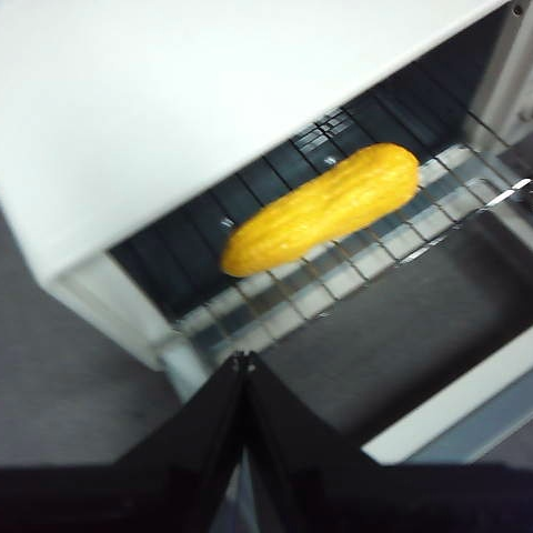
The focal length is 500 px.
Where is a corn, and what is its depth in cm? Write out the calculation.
Pixel: (374, 182)
Opposite edges: (222, 270), (415, 157)
Apparent span = √((415 - 222)² + (270 - 157)²) = 224 px
Actual span ≈ 13.3 cm
Distance from the camera = focal length × actual span / apparent span = 500 × 13.3 / 224 = 29.7 cm
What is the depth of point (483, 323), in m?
0.374
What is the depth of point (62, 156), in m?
0.230
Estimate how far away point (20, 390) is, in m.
0.400
